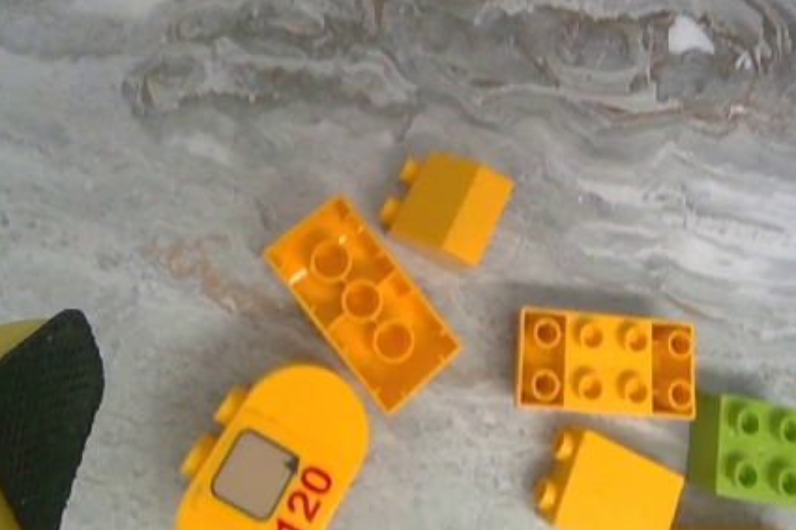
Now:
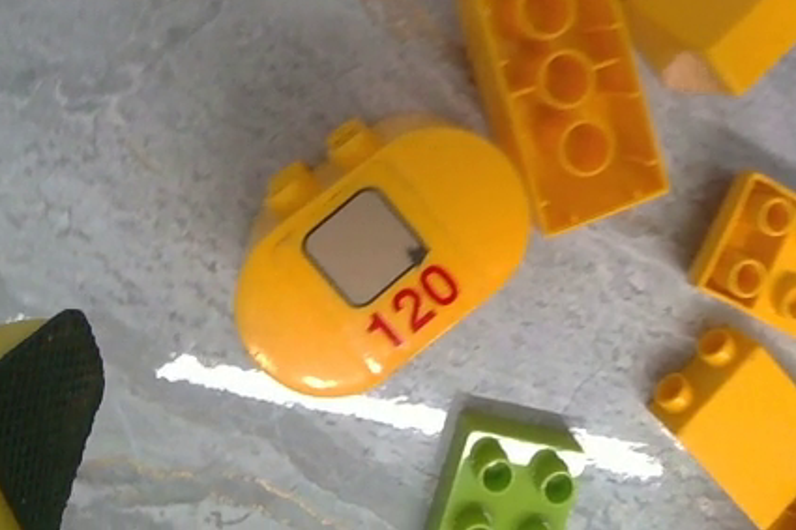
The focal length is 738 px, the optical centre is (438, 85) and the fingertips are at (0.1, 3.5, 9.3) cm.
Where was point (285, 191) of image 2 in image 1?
[192, 457]
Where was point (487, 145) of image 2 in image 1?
[318, 369]
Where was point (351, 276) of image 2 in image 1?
[252, 499]
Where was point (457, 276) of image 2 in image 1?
[326, 468]
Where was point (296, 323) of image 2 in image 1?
out of view
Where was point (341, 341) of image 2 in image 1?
out of view
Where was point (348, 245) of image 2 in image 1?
[243, 477]
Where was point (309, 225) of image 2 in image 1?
[211, 474]
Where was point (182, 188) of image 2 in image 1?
[128, 487]
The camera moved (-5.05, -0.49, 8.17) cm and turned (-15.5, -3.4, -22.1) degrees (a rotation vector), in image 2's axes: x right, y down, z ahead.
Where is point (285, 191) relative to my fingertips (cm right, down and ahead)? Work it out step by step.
Same point in image 1: (192, 457)
Lens distortion: small
With the camera's turn undone = (192, 457) rotated by (15.5, 3.4, 22.1) degrees = (181, 134)
Parallax in x = 181 − 285 = -104 px
Pixels from centre = 181 − 438 = -257 px
Depth = (focal length × move right − pixels from centre × move ahead) ÷ parallax = (738 × (-5.05) − (-257) × 8.17) ÷ (-104) = (-3726.9 − (-2099.69)) ÷ (-104) = -1627.21 ÷ (-104) = 15.6 cm
Right of the camera = (x − centre x) × depth ÷ focal length = (285 − 438) × 15.6 ÷ 738 = -3.2 cm
Down from the camera = (y − centre y) × depth ÷ focal length = (191 − 85) × 15.6 ÷ 738 = 2.2 cm
From the fingertips = (right, down, depth) − fingertips = (-3.2, 2.2, 15.6) − (0.1, 3.5, 9.3) = (-3.3, -1.3, 6.3) cm
Between the fingers? no
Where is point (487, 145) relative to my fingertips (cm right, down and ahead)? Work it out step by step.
Same point in image 1: (318, 369)
Lens distortion: small
With the camera's turn undone = (318, 369) rotated by (15.5, 3.4, 22.1) degrees = (312, 107)
Parallax in x = 312 − 487 = -175 px
Pixels from centre = 312 − 438 = -126 px
Depth = (focal length × move right − pixels from centre × move ahead) ÷ parallax = (738 × (-5.05) − (-126) × 8.17) ÷ (-175) = (-3726.9 − (-1029.42)) ÷ (-175) = -2697.48 ÷ (-175) = 15.4 cm
Right of the camera = (x − centre x) × depth ÷ focal length = (487 − 438) × 15.4 ÷ 738 = 1.0 cm
Down from the camera = (y − centre y) × depth ÷ focal length = (145 − 85) × 15.4 ÷ 738 = 1.3 cm
From the fingertips = (right, down, depth) − fingertips = (1.0, 1.3, 15.4) − (0.1, 3.5, 9.3) = (0.9, -2.2, 6.1) cm
Between the fingers? no
